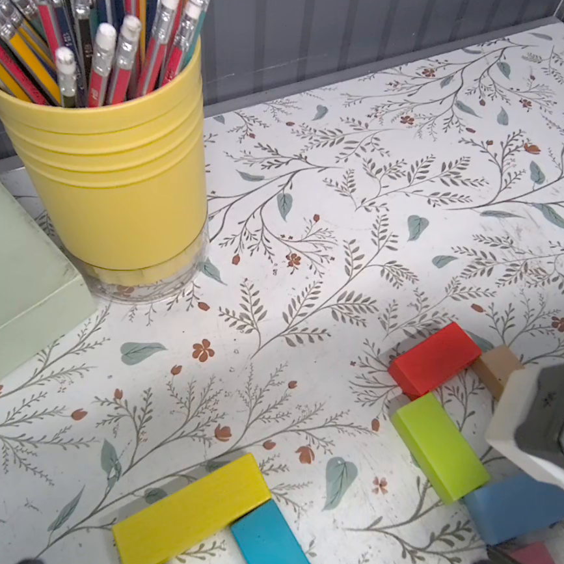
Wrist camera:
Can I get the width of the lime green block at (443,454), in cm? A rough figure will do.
roughly 3 centimeters

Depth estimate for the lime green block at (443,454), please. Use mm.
roughly 275 millimeters

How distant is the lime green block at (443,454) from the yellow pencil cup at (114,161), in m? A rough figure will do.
roughly 0.25 meters

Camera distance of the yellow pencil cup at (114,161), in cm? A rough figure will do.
roughly 23 centimeters

